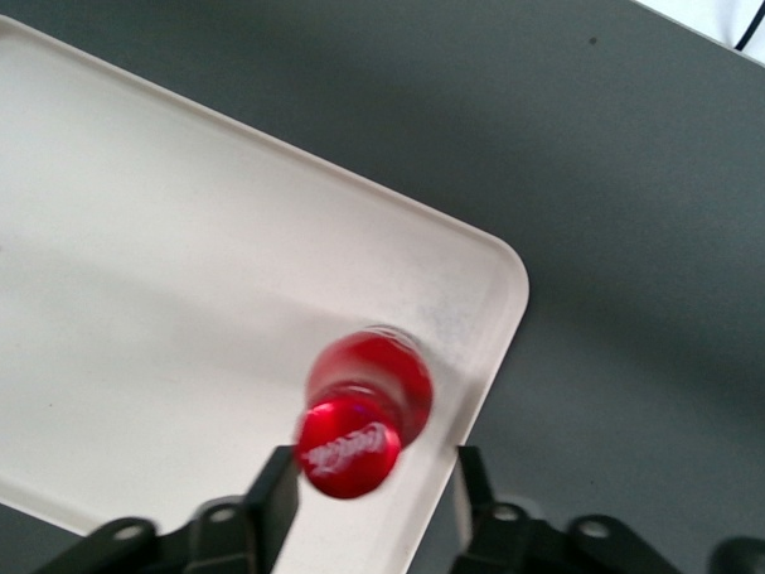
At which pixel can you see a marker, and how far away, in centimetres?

I can't answer that: there isn't a marker in the photo.

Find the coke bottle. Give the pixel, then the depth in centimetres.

(366, 408), 14.9 cm

